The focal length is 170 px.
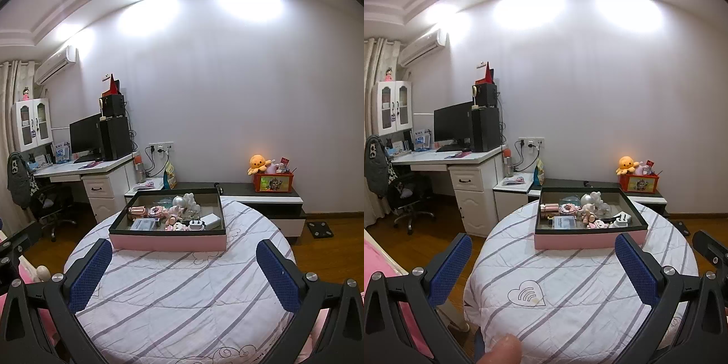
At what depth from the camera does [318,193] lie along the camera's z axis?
4.434 feet

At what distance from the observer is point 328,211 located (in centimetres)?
136.6

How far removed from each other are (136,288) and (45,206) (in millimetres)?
1791

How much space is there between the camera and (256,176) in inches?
50.99

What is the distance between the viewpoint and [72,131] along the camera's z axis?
1.62 m

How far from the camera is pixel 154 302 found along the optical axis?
0.811 feet

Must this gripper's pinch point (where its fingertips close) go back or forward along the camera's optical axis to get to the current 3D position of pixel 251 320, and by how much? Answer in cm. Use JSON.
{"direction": "forward", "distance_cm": 6.2}

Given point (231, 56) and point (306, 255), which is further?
point (231, 56)

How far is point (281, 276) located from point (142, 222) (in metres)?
0.41

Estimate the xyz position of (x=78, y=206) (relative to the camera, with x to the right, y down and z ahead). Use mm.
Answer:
(-1522, 337, 2214)

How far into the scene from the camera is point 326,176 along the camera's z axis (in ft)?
4.19

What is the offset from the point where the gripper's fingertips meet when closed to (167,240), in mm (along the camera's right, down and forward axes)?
(-35, 85, 241)

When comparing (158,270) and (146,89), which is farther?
(146,89)

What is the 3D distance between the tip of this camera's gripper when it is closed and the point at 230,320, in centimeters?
19.8

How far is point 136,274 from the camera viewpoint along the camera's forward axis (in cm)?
31.3

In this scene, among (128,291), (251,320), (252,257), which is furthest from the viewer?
(252,257)

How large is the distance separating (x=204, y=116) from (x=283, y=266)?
1498 mm

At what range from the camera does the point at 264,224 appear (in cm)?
42.7

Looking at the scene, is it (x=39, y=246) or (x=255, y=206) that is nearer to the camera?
(x=255, y=206)

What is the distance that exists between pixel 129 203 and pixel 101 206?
3.276 ft

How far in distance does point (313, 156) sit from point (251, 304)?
160.2 centimetres

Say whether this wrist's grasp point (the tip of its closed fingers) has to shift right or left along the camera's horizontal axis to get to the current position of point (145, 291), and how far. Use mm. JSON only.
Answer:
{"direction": "left", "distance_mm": 71}

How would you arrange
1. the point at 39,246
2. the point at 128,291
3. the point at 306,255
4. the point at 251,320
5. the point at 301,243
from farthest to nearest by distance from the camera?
the point at 39,246 → the point at 301,243 → the point at 306,255 → the point at 128,291 → the point at 251,320

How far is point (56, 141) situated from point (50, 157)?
10.67 inches

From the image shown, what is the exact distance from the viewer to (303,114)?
1177 millimetres

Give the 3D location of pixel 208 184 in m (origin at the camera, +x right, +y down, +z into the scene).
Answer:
(0.235, 0.021, 1.544)

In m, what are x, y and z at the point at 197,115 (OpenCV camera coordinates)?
(0.135, -0.588, 1.438)
